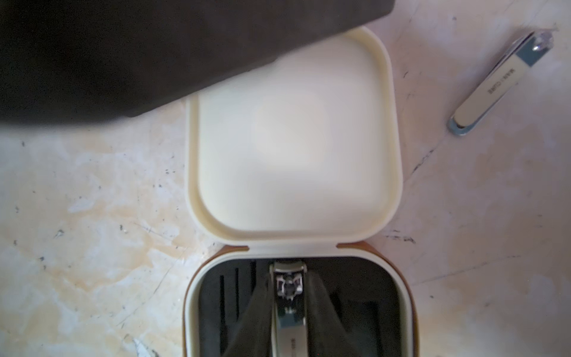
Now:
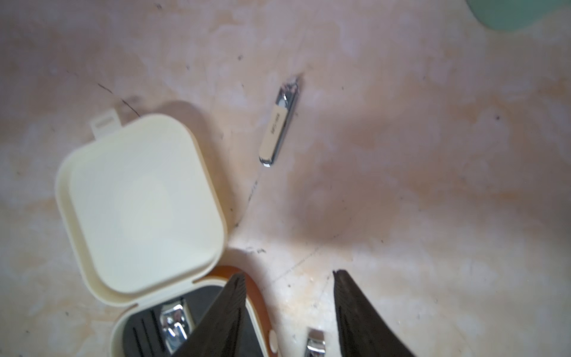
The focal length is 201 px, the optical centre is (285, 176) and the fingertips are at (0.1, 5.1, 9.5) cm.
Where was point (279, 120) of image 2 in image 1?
[510, 79]
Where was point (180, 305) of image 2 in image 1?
[302, 269]
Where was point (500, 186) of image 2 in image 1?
out of view
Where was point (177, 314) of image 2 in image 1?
[298, 278]
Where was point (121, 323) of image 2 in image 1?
[213, 266]
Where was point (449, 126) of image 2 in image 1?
out of view
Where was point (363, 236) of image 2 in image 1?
[551, 269]
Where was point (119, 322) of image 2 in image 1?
[211, 264]
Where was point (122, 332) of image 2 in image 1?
[206, 276]
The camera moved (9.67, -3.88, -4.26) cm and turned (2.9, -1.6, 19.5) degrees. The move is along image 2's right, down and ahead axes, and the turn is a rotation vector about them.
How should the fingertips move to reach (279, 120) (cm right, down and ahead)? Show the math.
Same point in image 1: (510, 79)
Lens distortion: small
Without the rotation = (510, 79) rotated by (-2.9, 1.6, -19.5) degrees = (471, 19)
Parallax in x = 471 − 279 = 192 px
Pixels from centre = 471 − 285 = 186 px
Depth = (focal length × move right − pixels from centre × move ahead) / parallax = (201 × 9.67 − 186 × (-4.26)) / 192 = (1943.67 − (-792.36)) / 192 = 2736.03 / 192 = 14.3 cm
Right of the camera ≈ -0.4 cm
Down from the camera ≈ -3.6 cm
Offset = (right, down, depth) − fingertips = (-0.4, -3.6, 14.3) − (0.1, 5.1, 9.5) = (-0.5, -8.7, 4.8) cm
Would the fingertips close on that exact spot? no
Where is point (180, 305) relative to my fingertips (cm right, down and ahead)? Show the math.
Same point in image 1: (302, 269)
Lens distortion: small
Without the rotation = (302, 269) rotated by (-2.9, 1.6, -19.5) degrees = (341, 270)
Parallax in x = 341 − 180 = 161 px
Pixels from centre = 341 − 285 = 56 px
Depth = (focal length × move right − pixels from centre × move ahead) / parallax = (201 × 9.67 − 56 × (-4.26)) / 161 = (1943.67 − (-238.56)) / 161 = 2182.23 / 161 = 13.6 cm
Right of the camera ≈ -7.2 cm
Down from the camera ≈ 8.2 cm
Offset = (right, down, depth) − fingertips = (-7.2, 8.2, 13.6) − (0.1, 5.1, 9.5) = (-7.3, 3.1, 4.1) cm
Would the fingertips close on that exact spot? no
